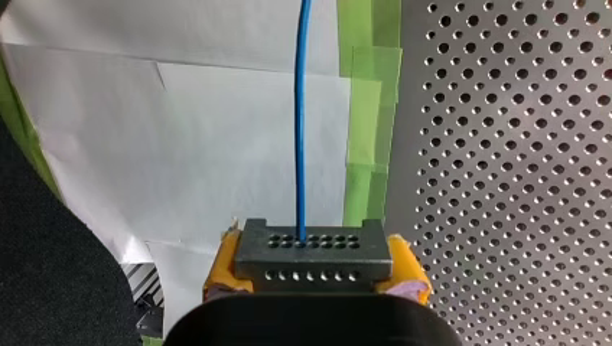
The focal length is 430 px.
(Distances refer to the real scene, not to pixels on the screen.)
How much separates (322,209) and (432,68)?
0.178 meters

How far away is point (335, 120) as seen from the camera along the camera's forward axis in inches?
15.74

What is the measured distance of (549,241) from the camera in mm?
400

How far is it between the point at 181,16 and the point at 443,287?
0.373m

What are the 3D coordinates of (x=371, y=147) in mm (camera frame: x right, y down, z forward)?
(59, -35, 402)

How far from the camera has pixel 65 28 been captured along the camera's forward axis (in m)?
0.444

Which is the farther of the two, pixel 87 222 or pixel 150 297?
pixel 150 297

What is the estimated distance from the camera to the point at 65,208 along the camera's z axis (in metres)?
0.545

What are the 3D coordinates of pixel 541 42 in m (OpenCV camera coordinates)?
(0.175, -0.106, 0.325)

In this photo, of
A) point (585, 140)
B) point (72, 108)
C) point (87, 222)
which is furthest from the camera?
point (87, 222)

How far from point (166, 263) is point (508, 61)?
0.483 m

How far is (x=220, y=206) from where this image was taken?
50.9 centimetres

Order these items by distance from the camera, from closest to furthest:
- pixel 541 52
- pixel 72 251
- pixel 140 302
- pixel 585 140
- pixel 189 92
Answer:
pixel 541 52 < pixel 585 140 < pixel 189 92 < pixel 72 251 < pixel 140 302

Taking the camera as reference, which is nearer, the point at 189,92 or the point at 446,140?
the point at 446,140

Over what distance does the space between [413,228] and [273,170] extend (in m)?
0.154

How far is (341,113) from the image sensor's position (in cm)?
39.5

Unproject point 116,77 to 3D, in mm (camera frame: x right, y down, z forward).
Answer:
(-198, -112, 450)

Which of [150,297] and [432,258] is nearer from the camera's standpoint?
[432,258]

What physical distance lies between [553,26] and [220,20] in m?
0.269

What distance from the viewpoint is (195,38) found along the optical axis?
1.333ft

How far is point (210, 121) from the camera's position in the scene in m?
0.444

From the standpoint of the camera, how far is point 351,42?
362 millimetres

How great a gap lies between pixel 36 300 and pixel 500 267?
1.596 feet
